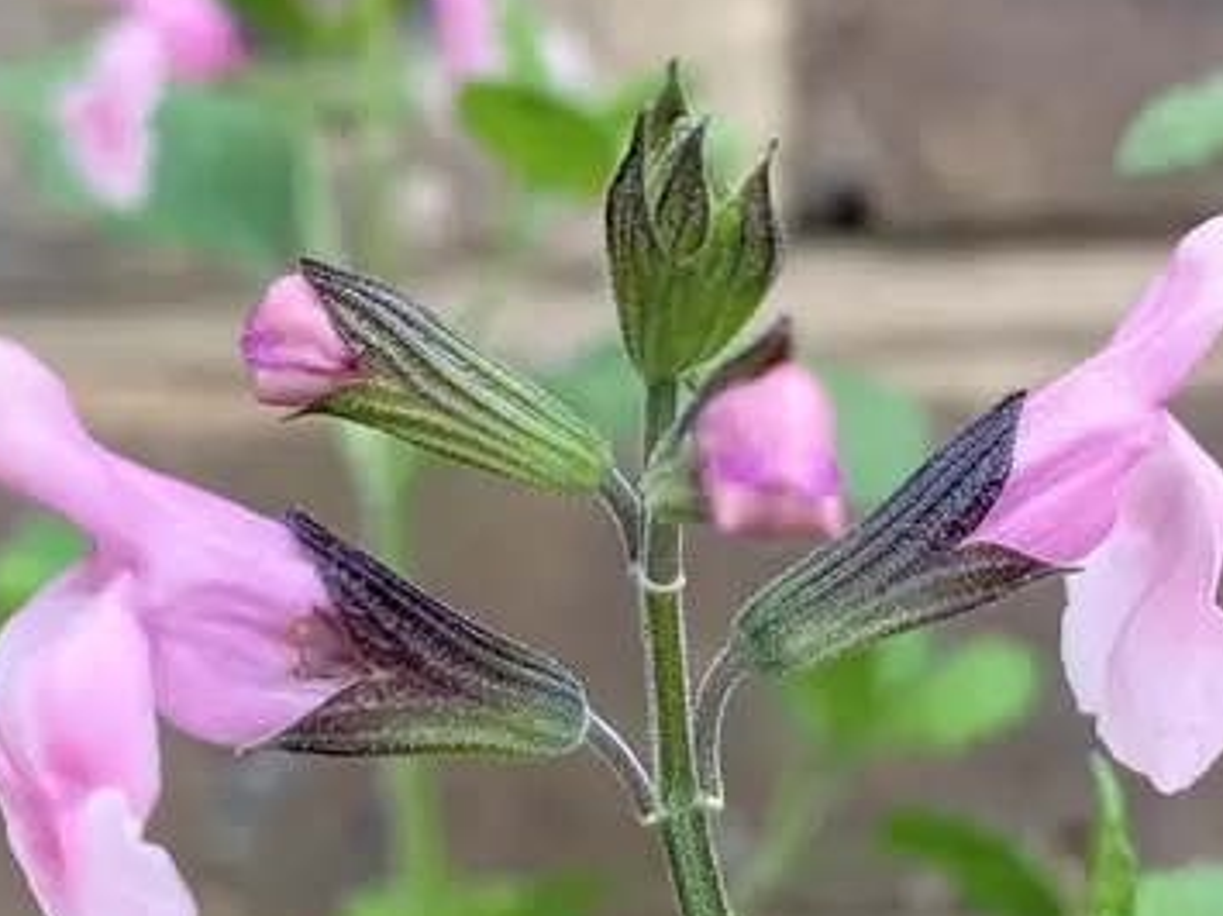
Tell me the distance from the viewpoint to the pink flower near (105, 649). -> Roughly 14.8 centimeters
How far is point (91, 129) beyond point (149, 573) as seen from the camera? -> Roughly 10.2 centimeters
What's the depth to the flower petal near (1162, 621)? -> Roughly 15.3 centimeters
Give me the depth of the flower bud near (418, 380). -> Roughly 15.2 centimeters
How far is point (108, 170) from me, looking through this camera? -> Roughly 25.7 centimeters
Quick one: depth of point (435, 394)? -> Roughly 15.2 centimeters
